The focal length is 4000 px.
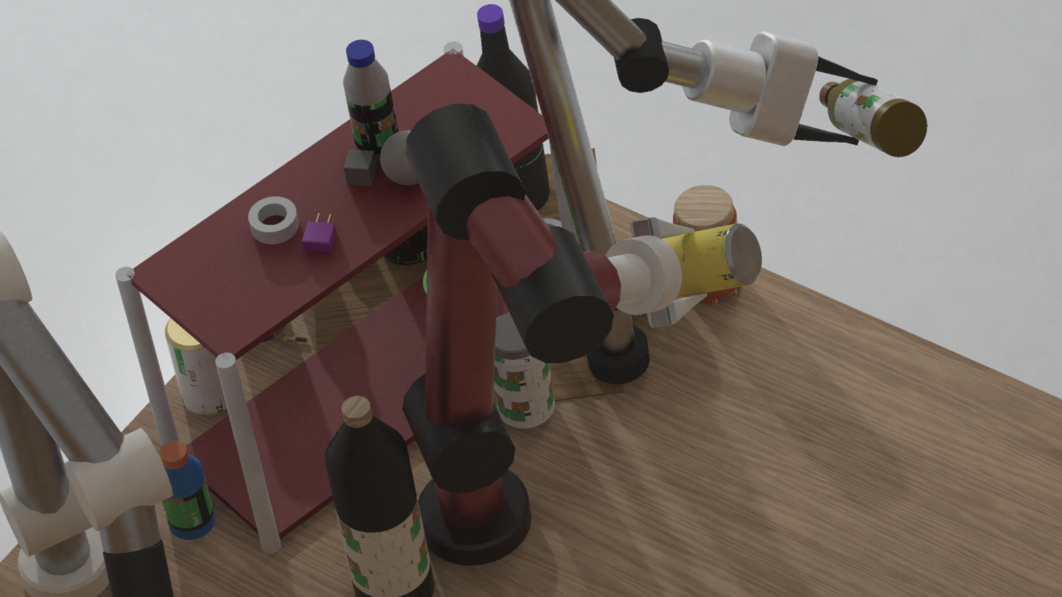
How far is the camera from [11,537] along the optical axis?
5.538m

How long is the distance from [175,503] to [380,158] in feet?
1.479

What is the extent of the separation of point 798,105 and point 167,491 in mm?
785

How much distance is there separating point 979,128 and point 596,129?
1.852ft

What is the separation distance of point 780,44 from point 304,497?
752mm

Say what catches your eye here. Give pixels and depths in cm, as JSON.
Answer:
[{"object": "can", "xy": [717, 259], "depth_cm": 420.2}, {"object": "plug", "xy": [319, 235], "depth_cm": 428.6}]

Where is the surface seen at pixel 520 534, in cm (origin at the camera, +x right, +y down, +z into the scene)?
(-1.1, 25.9, 439.6)

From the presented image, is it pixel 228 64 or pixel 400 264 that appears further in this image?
pixel 228 64

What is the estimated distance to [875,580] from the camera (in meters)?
4.327

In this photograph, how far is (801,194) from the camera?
19.063 ft

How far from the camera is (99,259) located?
587.0 cm

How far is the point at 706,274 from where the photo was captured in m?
4.215

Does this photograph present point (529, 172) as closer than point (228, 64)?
Yes

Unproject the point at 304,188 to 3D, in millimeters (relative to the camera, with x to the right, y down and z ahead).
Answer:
(-247, -120, 4358)

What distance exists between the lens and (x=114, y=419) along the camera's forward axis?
5.662 m

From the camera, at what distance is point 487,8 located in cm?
453.9

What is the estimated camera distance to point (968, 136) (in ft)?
19.200

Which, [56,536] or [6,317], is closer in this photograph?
[6,317]
